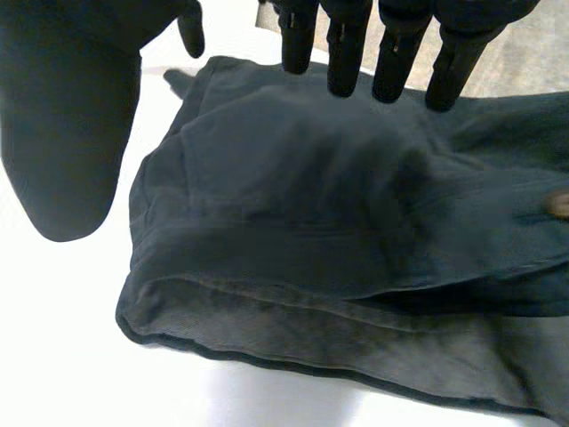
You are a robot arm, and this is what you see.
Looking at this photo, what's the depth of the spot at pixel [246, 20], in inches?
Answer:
Roughly 35.0 inches
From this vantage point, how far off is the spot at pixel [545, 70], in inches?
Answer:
Roughly 22.3 inches
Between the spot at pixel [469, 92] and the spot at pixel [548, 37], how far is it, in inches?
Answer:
Roughly 5.2 inches
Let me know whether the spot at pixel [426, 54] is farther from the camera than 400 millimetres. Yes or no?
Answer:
Yes
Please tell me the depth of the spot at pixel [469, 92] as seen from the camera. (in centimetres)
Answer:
Roughly 64.7 centimetres
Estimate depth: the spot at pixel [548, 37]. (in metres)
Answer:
Roughly 0.553 metres
